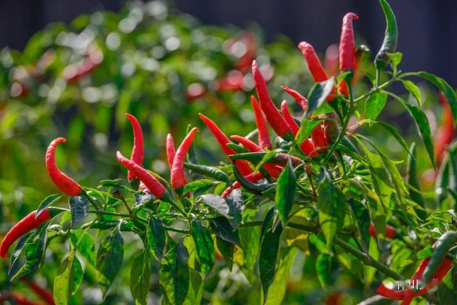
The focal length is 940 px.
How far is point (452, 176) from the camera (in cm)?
93.6
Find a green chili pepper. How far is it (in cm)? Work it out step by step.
Pixel: (210, 172)
Opposite edges: (184, 163), (231, 181)
Size in pixels = √((231 − 184)² + (181 − 163)²) = 50 px
Actual size ≈ 4.1 cm
Distance = focal length × actual size ÷ size in pixels = 940 × 4.1 ÷ 50 = 77.1 cm
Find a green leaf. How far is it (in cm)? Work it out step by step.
Pixel: (330, 208)
Opposite edges: (325, 170), (331, 247)
Size in pixels = √((331 − 325)² + (247 − 170)²) = 77 px
Actual size ≈ 5.7 cm
Distance = focal length × actual size ÷ size in pixels = 940 × 5.7 ÷ 77 = 69.6 cm
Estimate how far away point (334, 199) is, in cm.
69.1
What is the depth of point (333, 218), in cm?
69.1
